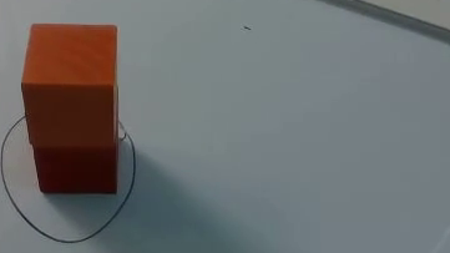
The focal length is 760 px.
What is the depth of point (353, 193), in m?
0.481
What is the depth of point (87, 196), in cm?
47.4
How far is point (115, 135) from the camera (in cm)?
43.2
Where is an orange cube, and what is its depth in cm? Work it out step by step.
Position in the image: (70, 82)
Endpoints: (69, 25), (69, 146)
Size in pixels = 146 − 25 = 121 px
Actual size ≈ 6.7 cm
Depth = focal length × actual size ÷ size in pixels = 760 × 6.7 ÷ 121 = 42.1 cm
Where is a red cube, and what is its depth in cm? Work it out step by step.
Position in the image: (75, 168)
Endpoints: (36, 168), (116, 168)
Size in pixels = 116 − 36 = 80 px
Actual size ≈ 4.8 cm
Depth = focal length × actual size ÷ size in pixels = 760 × 4.8 ÷ 80 = 45.6 cm
